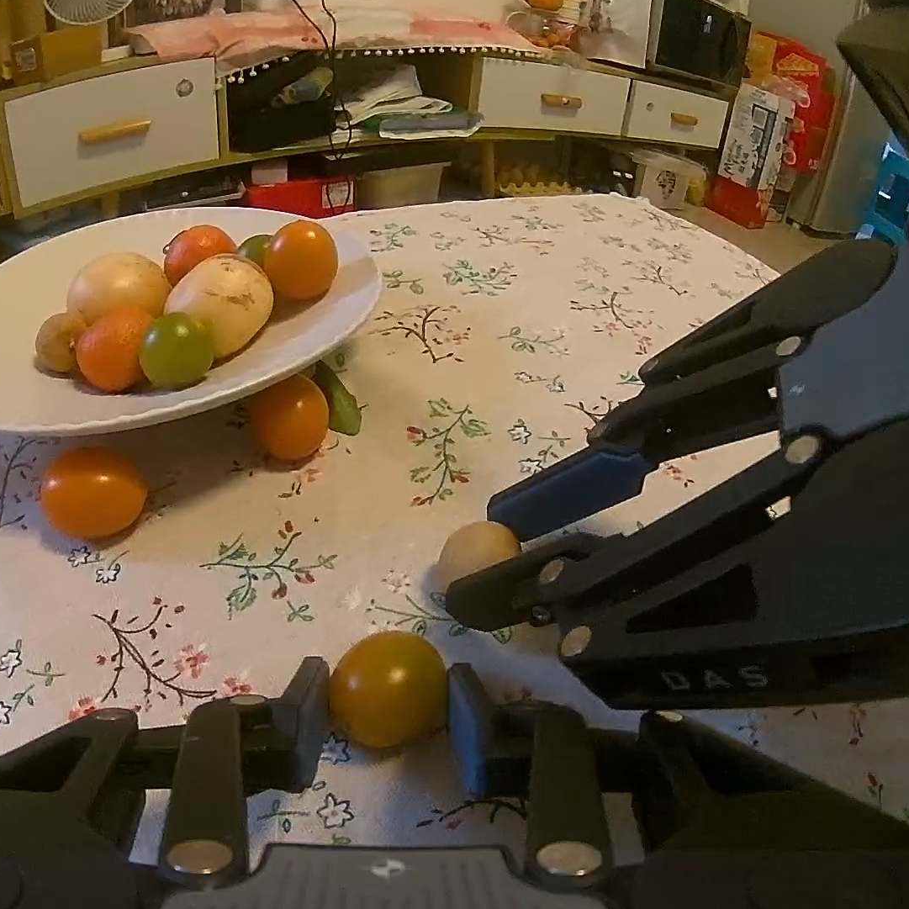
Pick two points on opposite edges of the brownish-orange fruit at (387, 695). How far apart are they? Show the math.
True span ≈ 3.0 cm
Edge pixels: (387, 631), (387, 752)
Span in pixels = 752 - 631 = 121 px
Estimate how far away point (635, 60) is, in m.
1.129
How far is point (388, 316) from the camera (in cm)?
29.9
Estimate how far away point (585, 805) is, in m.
0.070
